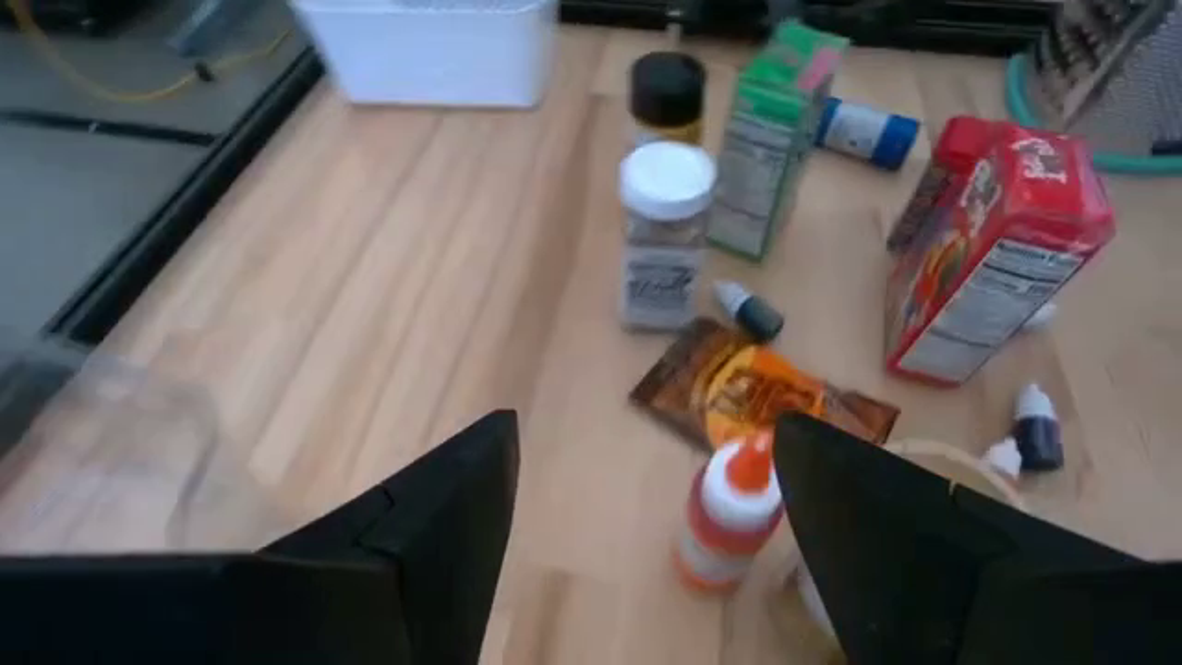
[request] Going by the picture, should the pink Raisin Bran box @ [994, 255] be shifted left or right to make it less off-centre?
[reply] left
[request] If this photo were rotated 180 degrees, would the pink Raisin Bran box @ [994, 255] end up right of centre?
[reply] no
